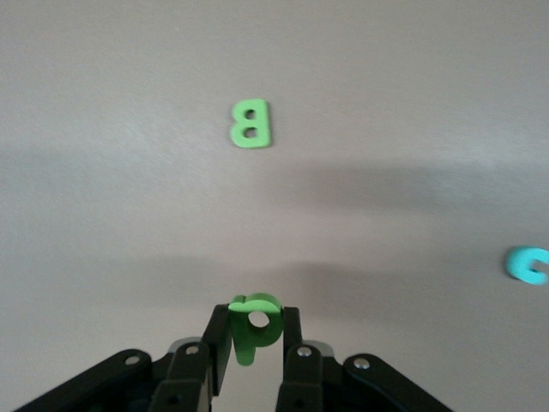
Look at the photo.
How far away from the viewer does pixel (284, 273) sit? 0.229 meters
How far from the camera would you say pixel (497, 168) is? 0.216 meters
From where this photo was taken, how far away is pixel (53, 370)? 0.244 meters
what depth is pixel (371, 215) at 0.222 meters
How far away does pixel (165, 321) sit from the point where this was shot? 0.236 meters
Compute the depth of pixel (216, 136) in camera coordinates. 0.220 meters
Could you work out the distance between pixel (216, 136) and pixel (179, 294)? 0.113 meters
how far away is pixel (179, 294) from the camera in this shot 0.234 meters
